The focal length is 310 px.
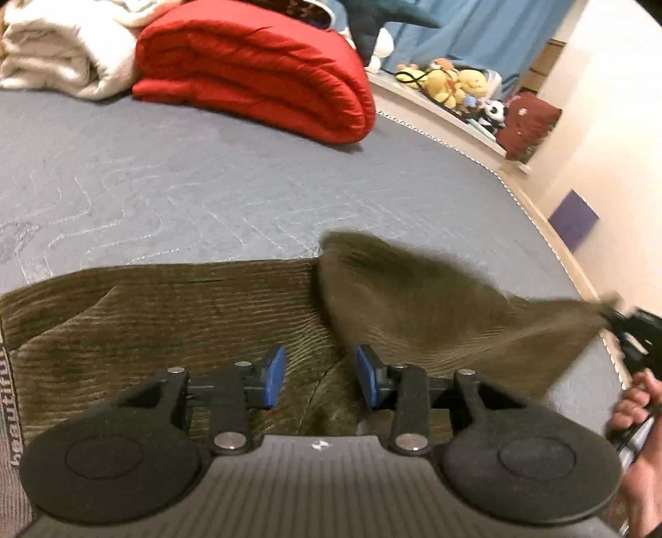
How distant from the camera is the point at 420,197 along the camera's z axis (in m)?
0.69

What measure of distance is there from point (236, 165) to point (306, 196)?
134 millimetres

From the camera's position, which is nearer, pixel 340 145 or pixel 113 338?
pixel 113 338

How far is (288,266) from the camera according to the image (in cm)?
33.5

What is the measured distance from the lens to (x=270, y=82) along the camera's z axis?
1.844ft

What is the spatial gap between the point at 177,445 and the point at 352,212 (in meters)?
0.50

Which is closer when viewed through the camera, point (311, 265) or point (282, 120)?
point (311, 265)

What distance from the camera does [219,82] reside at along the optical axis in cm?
55.9

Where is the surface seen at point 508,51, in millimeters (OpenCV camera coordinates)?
(1213, -1490, 1347)

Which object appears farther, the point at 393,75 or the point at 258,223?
the point at 393,75

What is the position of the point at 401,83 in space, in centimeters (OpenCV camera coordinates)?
(36.5, -93.0, 124.3)

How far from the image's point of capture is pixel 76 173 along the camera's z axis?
1.096 ft

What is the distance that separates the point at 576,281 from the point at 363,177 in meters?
0.85

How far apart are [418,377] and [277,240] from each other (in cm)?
33.3

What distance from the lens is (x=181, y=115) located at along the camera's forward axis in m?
0.56

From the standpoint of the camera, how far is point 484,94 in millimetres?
1193

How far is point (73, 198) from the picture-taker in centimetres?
30.5

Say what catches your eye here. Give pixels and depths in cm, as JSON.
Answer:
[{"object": "red blanket", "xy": [257, 70], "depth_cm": 53.4}, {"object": "olive corduroy pants", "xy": [173, 314], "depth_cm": 25.8}, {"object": "grey mattress", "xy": [186, 186], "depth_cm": 40.8}]
